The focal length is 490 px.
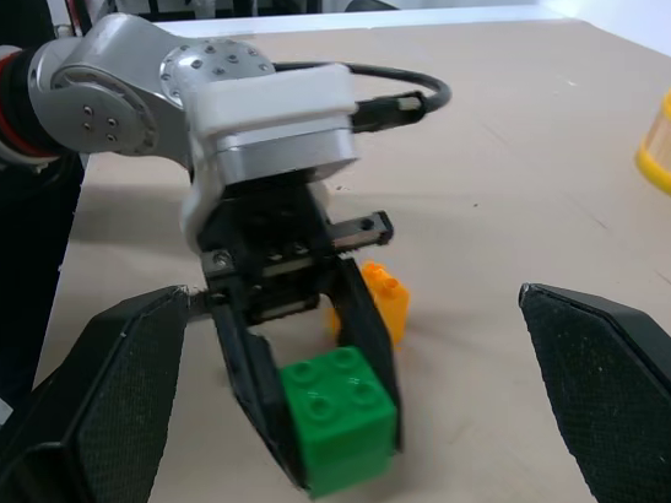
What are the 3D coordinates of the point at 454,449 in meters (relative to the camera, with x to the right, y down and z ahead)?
(0.056, 0.093, 0.231)

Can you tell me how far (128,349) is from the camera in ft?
0.231

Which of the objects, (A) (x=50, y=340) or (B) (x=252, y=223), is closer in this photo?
(B) (x=252, y=223)

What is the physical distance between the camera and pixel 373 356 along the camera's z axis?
7.41 inches

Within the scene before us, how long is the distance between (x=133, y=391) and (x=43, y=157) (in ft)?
0.838

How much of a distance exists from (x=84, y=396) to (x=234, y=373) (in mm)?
108

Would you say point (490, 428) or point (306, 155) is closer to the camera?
point (306, 155)

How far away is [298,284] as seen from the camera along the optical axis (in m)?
0.202

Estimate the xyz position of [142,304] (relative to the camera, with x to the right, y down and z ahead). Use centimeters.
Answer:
(-3.3, 0.9, 8.1)

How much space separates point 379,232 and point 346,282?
25mm

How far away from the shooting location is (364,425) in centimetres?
15.4

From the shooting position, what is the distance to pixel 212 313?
18.1cm

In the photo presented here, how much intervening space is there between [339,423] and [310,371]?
21mm

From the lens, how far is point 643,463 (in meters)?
0.069

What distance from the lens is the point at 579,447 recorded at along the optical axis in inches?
3.30

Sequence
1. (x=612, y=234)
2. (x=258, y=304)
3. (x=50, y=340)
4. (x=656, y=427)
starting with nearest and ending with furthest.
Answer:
(x=656, y=427) < (x=258, y=304) < (x=50, y=340) < (x=612, y=234)

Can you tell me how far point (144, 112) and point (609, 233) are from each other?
1.105 feet

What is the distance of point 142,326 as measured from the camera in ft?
0.249

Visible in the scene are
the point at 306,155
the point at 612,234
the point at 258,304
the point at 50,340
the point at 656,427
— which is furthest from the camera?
the point at 612,234

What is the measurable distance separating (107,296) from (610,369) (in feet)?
0.936

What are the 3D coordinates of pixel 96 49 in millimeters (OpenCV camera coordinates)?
(-111, -94, 219)

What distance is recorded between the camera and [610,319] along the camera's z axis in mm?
78
